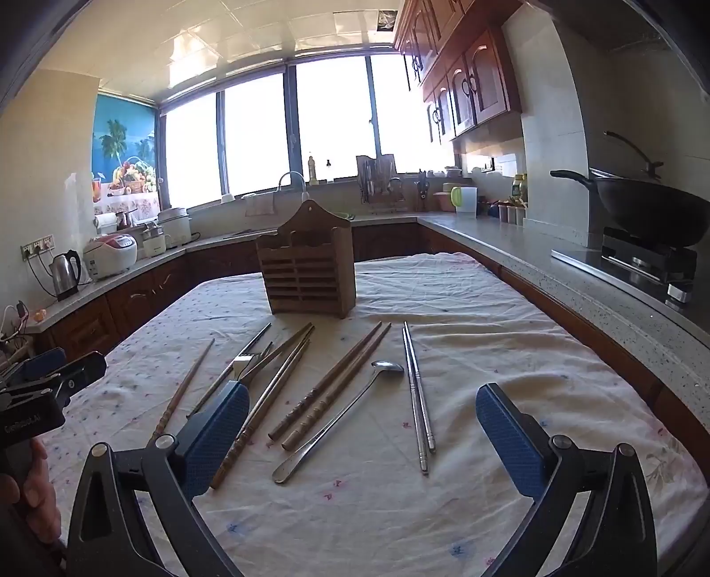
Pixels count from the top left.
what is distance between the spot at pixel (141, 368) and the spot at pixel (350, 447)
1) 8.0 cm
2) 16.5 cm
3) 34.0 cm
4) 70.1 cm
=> 3
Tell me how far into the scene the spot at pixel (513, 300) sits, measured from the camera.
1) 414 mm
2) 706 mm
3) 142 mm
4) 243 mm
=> 1
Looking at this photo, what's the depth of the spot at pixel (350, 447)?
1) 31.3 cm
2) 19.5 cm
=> 2
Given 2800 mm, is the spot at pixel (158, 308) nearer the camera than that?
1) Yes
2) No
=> 1
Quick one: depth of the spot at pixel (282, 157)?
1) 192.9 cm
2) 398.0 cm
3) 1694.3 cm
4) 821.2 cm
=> 1
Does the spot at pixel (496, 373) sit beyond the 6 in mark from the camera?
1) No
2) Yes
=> 2
